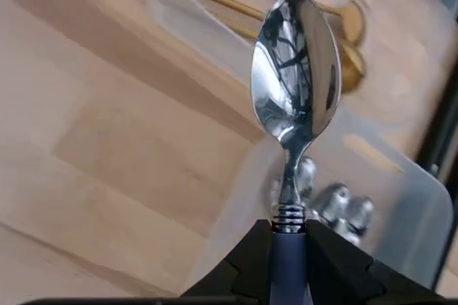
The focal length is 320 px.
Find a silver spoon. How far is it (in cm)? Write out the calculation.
Position in the image: (296, 64)
Edge pixels: (253, 106), (336, 106)
Size in pixels = 336 - 253 = 83 px
Real size ≈ 2.8 cm
Distance = focal length * real size / size in pixels = 320 * 2.8 / 83 = 10.8 cm
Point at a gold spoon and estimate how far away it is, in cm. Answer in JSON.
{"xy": [355, 23], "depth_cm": 27.2}
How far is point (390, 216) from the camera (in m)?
0.309
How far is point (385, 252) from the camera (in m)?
0.301
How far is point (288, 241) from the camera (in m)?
0.098
